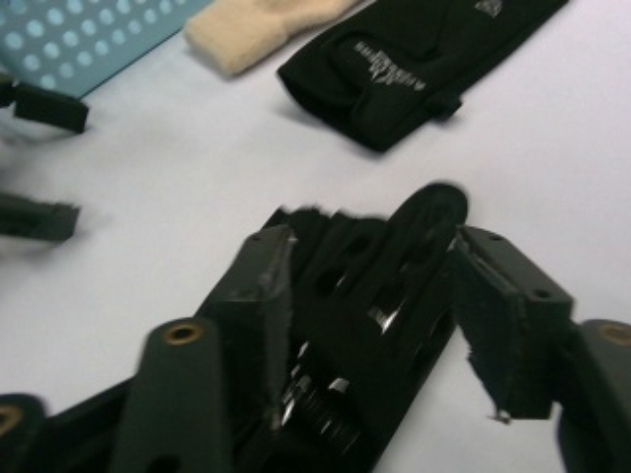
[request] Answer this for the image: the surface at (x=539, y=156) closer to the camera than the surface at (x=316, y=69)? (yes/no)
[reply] yes
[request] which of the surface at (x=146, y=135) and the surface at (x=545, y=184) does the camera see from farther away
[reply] surface at (x=146, y=135)
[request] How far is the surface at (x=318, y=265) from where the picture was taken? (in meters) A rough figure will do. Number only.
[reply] 0.19
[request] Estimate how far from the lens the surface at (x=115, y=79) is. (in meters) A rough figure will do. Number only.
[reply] 0.33
